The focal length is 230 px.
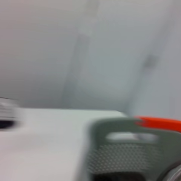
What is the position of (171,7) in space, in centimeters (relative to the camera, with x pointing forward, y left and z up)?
(60.8, -21.5, 22.2)

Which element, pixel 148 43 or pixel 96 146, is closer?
pixel 96 146

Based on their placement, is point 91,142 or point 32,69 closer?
point 91,142

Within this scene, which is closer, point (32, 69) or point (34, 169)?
point (34, 169)

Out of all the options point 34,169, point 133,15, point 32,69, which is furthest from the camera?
point 32,69

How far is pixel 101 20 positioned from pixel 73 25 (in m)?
0.085

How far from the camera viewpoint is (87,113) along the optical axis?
2.392 ft

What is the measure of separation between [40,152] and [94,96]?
32.5 centimetres

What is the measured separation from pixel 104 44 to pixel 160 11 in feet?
0.609

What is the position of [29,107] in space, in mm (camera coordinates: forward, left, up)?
(814, 214, -59)

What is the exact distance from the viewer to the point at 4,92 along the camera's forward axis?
0.790m

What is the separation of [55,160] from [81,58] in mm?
330

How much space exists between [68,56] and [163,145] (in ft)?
1.307

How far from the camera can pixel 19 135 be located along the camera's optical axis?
596mm

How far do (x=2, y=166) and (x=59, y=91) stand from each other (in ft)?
1.140

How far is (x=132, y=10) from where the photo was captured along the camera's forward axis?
642 mm

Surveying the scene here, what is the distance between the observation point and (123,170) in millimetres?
526

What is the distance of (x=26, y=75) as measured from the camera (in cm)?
75.7

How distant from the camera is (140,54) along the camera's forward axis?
2.344 feet

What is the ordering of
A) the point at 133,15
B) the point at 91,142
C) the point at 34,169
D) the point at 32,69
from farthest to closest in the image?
1. the point at 32,69
2. the point at 133,15
3. the point at 34,169
4. the point at 91,142

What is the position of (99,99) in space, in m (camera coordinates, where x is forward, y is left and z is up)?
(0.835, -0.032, -0.033)

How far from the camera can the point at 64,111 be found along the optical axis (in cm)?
71.3

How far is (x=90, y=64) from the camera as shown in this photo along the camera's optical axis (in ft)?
2.457
